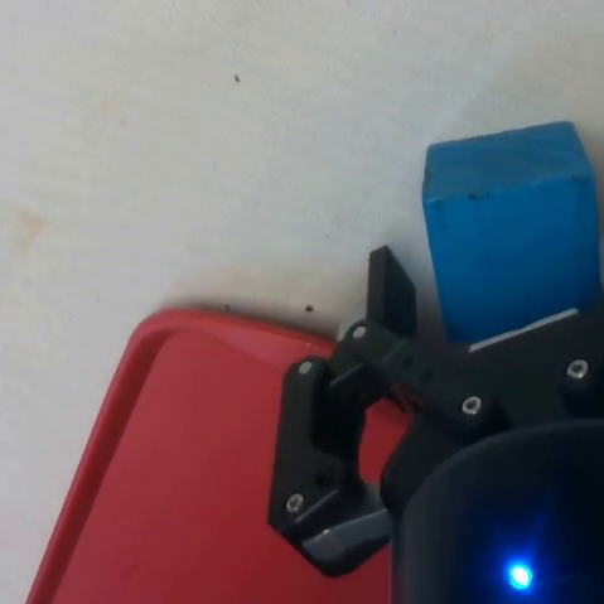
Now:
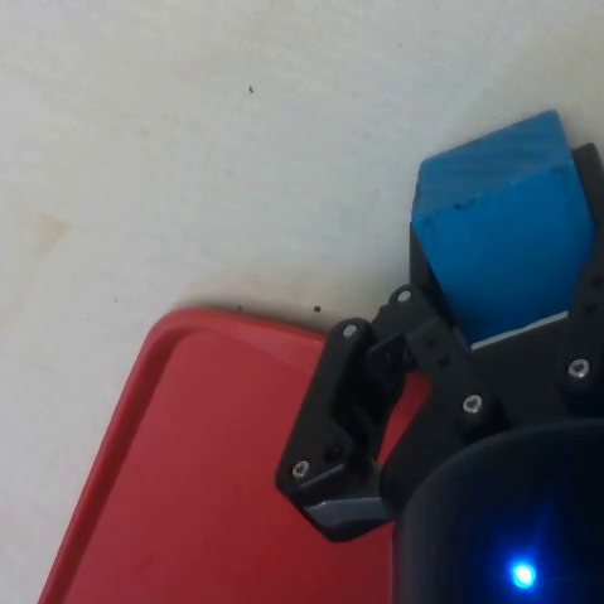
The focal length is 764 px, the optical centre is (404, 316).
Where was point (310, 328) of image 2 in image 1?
[301, 329]
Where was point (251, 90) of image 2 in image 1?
[237, 79]
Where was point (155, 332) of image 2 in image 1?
[139, 334]
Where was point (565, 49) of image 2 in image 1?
[571, 36]
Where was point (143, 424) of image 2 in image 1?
[128, 427]
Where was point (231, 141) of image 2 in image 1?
[216, 134]
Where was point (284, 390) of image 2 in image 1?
[275, 392]
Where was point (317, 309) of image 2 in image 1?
[309, 309]
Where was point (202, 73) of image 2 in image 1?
[185, 61]
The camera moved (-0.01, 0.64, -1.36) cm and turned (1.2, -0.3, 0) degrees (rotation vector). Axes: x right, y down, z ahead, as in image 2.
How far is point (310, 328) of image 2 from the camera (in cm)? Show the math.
Same point in image 1: (301, 329)
Lens distortion: small
Corrected for the turn = (301, 329) rotated by (-1.2, 0.3, 0) degrees = (305, 345)
Parallax in y = 345 - 328 = 17 px
Pixels from centre = 345 - 316 = 29 px
Depth = (focal length × move down - pixels from centre × move ahead) / parallax = (764 × 0.64 - 29 × (-1.36)) / 17 = (488.96 - (-39.44)) / 17 = 528.4 / 17 = 31.1 cm
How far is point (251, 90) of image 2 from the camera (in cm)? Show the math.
Same point in image 1: (237, 79)
Lens distortion: small
Corrected for the turn = (237, 79) rotated by (-1.2, 0.3, 0) degrees = (242, 97)
Parallax in x = 242 - 251 = -9 px, too small to triangulate
Estimated depth ≈ 26.5 cm
